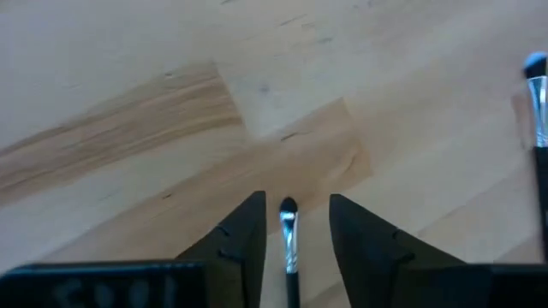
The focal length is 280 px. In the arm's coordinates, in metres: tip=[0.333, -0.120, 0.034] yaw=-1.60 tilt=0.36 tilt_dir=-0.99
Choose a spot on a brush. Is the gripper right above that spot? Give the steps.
Brush: pixel (288, 206)
Going straight down, the gripper lands at: (279, 187)
Offset right in the picture ≈ 0.003 m
Offset up in the picture ≈ -0.009 m
Picture right, in the arm's axes = (cos(yaw), sin(yaw)) = (cos(-1.60), sin(-1.60)) = (-0.029, -1.000)
Picture up, in the arm's axes = (-sin(yaw), cos(yaw)) = (1.000, -0.029)
Move = offset right · picture right + offset up · picture up = 0.003 · (-0.029, -1.000) + (-0.009) · (1.000, -0.029) = (-0.009, -0.003) m
New position = tip + move = (0.333, -0.120) + (-0.009, -0.003) = (0.324, -0.123) m
Distance to move = √((-0.009)² + (-0.003)²) = 0.009 m
Lined up (within 0.02 m)? 0.009 < 0.02, so yes
